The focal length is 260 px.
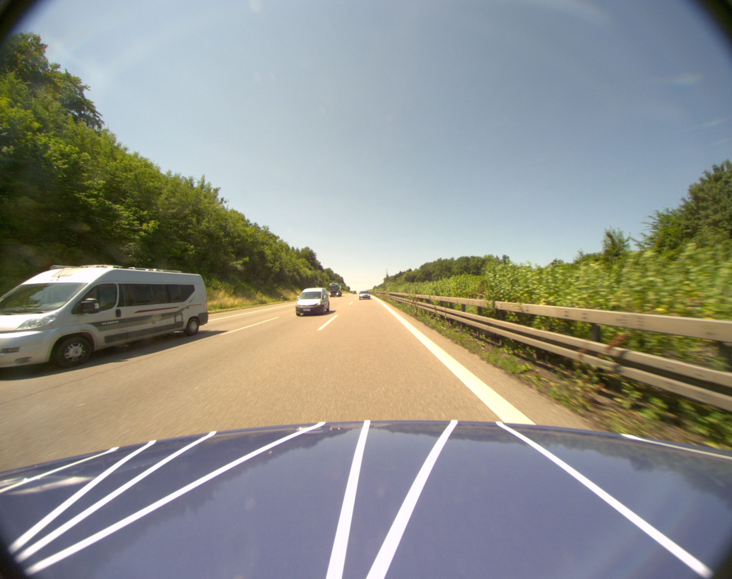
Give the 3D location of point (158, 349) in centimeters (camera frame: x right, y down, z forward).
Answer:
(-675, 183, 830)

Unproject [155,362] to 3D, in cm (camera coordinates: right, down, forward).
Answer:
(-551, 180, 669)

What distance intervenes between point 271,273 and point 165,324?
170 ft

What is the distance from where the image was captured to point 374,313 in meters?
17.5

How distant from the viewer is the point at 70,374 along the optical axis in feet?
19.2

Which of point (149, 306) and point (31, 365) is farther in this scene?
point (149, 306)

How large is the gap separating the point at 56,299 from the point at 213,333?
15.4 ft

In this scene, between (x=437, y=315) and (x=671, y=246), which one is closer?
(x=437, y=315)

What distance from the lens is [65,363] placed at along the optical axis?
5.81m

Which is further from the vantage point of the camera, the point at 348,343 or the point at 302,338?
the point at 302,338

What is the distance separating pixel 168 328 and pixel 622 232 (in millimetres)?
41720

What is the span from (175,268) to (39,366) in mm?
27788

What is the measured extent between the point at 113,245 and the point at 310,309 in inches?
730

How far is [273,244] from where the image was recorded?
6444cm

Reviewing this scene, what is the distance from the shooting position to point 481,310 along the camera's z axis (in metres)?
6.81

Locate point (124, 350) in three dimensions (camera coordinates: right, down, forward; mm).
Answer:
(-7699, 1854, 8139)

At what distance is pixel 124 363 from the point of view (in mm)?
6613

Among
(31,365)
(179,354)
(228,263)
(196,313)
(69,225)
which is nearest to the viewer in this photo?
(31,365)

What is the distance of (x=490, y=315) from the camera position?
6.14 meters

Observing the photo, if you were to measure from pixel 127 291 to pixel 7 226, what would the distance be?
58.2 ft

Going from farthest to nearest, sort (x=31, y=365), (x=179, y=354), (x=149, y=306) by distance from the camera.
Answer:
(x=149, y=306), (x=179, y=354), (x=31, y=365)

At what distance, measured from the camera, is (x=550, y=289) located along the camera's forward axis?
4.88 metres

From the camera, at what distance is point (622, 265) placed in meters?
25.6
